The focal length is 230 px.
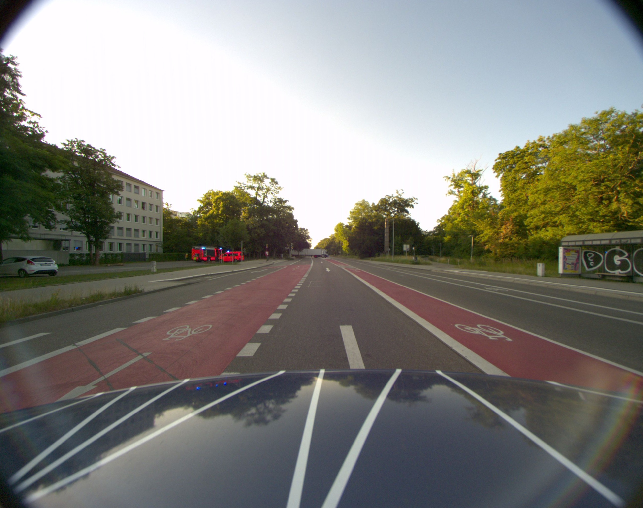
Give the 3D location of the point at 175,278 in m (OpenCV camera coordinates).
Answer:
(-10.12, 1.55, 15.55)

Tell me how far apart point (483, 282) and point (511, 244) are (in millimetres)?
21265

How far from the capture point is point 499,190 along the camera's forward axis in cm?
4074

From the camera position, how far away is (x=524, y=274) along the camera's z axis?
18272 millimetres

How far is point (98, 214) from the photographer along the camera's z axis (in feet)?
94.7

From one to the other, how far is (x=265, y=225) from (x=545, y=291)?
49.5m

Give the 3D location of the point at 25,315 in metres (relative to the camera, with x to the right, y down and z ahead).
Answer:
(-7.95, 1.56, 6.04)

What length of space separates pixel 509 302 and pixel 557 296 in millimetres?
3634

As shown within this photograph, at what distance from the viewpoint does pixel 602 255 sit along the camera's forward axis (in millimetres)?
14469

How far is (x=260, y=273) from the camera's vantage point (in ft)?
65.4

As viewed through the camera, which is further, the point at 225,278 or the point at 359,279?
the point at 225,278

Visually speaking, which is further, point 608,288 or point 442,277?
point 442,277

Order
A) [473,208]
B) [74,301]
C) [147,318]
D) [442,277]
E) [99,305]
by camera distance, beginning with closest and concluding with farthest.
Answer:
[147,318], [74,301], [99,305], [442,277], [473,208]

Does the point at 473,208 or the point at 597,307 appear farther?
the point at 473,208

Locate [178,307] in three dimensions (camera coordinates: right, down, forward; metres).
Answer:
(-4.87, 1.71, 7.61)

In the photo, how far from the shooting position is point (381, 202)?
6670 centimetres

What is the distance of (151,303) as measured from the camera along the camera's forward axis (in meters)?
8.36

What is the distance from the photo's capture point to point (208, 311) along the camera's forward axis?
6.93 meters

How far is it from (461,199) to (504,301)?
45.8 m

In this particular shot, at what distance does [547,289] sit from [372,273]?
10678 mm

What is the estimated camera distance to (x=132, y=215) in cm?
4903

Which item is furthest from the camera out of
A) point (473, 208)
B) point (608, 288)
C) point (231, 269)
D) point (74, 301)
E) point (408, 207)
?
point (408, 207)

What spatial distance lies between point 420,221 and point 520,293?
191 feet
